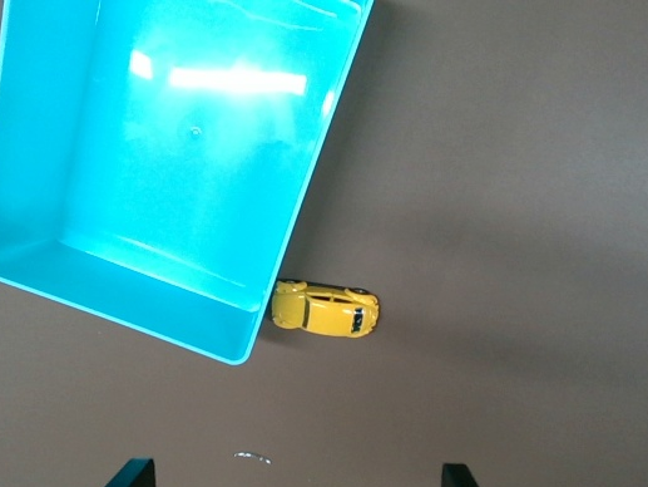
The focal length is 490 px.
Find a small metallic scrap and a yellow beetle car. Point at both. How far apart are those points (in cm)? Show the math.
Small metallic scrap: at (238, 454), depth ≈ 56.3 cm
Yellow beetle car: at (330, 310), depth ≈ 46.7 cm
Difference across the image ≈ 19.9 cm
Depth difference = 56.3 − 46.7 = 9.6 cm
Total distance = √(difference across the image² + depth difference²) = √(19.9² + 9.6²) = 22.1 cm
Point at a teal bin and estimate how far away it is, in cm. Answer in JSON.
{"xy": [157, 126], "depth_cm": 45.2}
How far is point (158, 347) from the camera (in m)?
0.524
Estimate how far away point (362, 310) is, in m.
0.473
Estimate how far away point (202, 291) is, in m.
0.501
